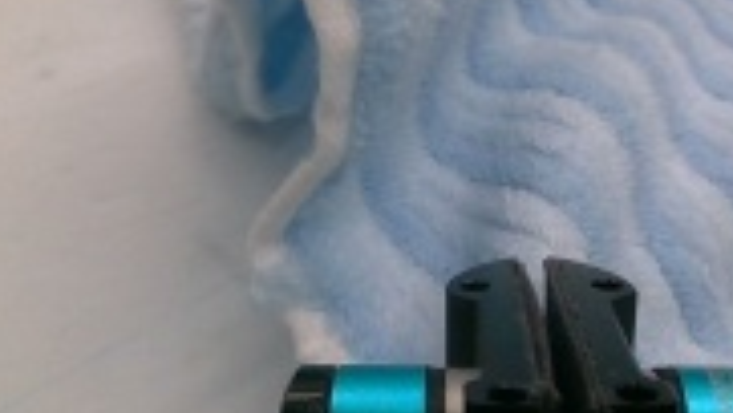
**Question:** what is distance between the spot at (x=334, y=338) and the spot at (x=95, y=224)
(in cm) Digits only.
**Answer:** 6

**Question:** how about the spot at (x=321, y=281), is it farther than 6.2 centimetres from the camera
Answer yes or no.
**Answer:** Yes

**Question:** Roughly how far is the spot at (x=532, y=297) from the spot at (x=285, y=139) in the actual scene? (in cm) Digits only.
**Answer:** 9

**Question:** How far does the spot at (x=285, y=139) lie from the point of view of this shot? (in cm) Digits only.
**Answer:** 18

